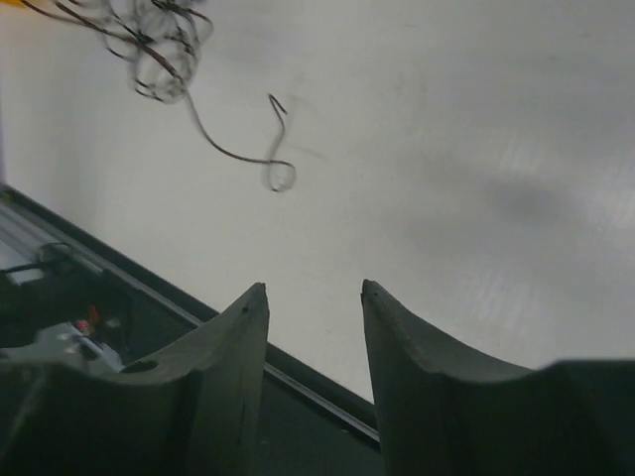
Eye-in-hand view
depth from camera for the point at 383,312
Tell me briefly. 10.9cm, roughly.
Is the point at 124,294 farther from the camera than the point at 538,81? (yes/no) Yes
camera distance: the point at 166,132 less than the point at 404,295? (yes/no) No
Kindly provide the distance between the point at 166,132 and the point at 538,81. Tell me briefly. I get 31.5cm.
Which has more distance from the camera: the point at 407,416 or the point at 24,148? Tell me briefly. The point at 24,148, I'd say.
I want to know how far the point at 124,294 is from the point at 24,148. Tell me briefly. I get 27.7cm.
